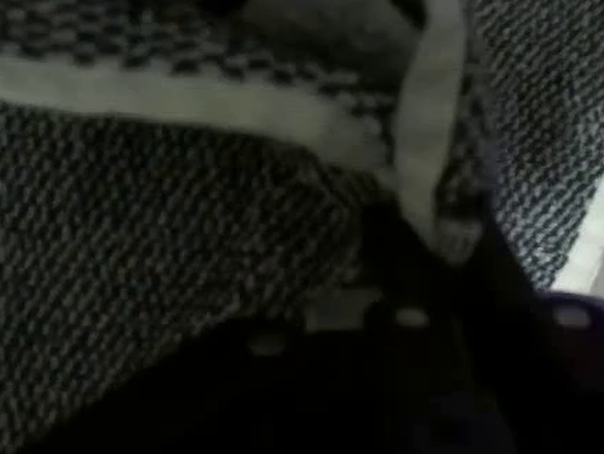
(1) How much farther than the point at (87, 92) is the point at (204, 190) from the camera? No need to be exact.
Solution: approximately 26 millimetres
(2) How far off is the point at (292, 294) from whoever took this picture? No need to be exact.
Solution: approximately 190 millimetres
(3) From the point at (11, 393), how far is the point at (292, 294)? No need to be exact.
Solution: approximately 53 millimetres
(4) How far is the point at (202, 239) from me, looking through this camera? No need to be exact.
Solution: approximately 189 millimetres
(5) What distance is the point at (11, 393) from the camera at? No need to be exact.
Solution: approximately 183 millimetres
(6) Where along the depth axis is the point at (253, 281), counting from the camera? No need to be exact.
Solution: approximately 189 millimetres
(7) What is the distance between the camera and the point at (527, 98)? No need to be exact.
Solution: approximately 203 millimetres
